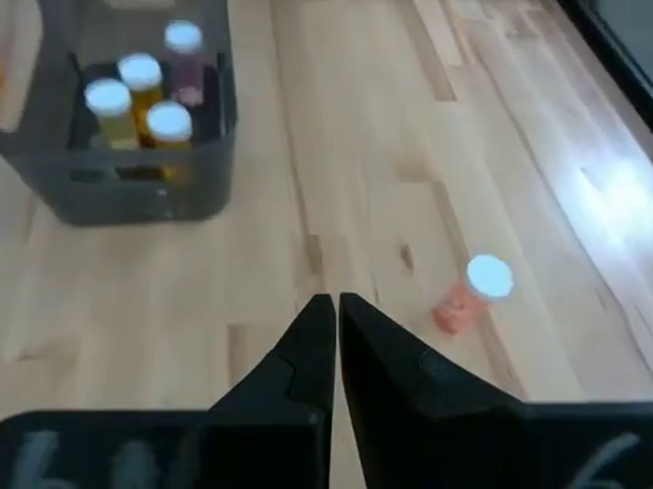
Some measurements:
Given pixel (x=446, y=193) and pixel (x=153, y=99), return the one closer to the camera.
pixel (x=153, y=99)

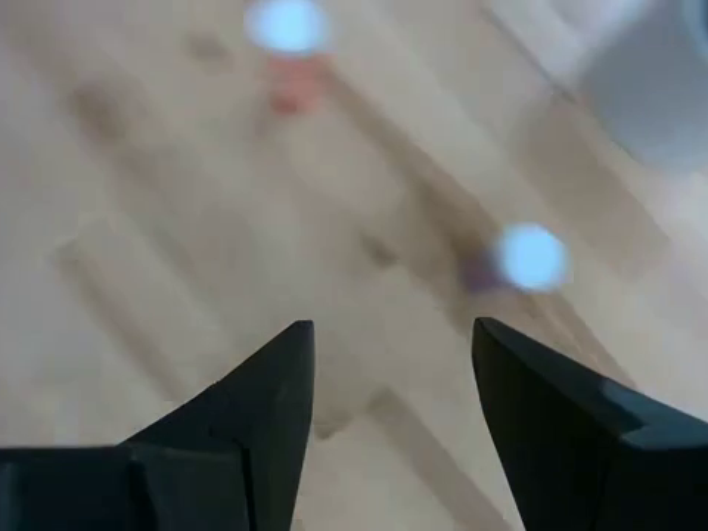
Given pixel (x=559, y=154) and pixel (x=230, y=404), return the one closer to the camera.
pixel (x=230, y=404)

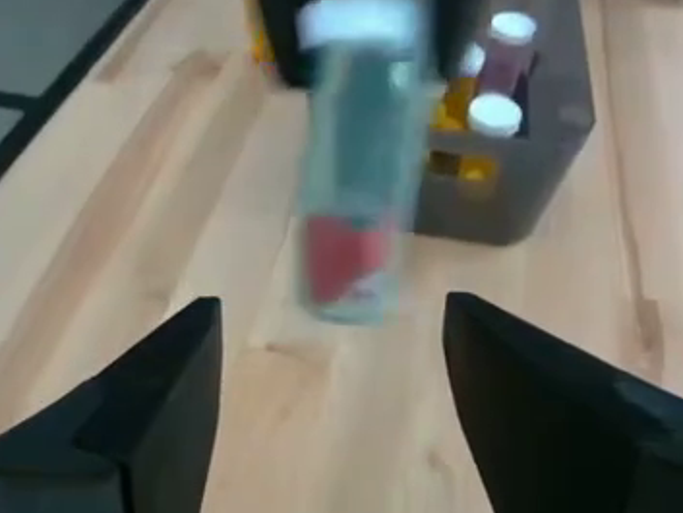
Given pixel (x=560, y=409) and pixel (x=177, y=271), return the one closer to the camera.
pixel (x=560, y=409)

